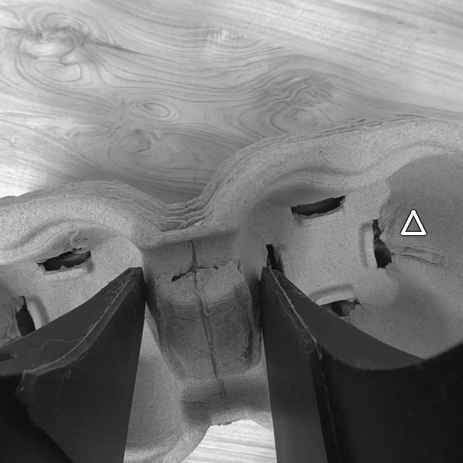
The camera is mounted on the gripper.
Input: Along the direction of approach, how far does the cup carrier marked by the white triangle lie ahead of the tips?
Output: Roughly 25 mm
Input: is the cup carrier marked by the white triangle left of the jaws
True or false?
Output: False
